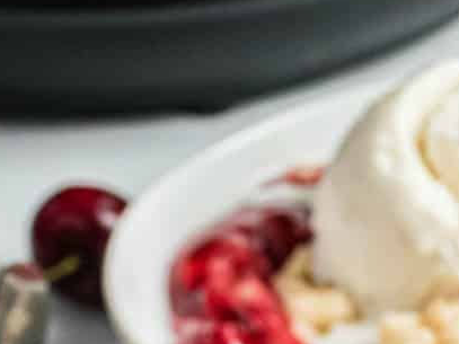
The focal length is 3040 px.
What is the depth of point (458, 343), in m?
0.502
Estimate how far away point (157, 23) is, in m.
0.579
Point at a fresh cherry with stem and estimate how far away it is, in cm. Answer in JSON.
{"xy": [74, 240], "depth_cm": 57.3}
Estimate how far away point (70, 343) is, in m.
0.573
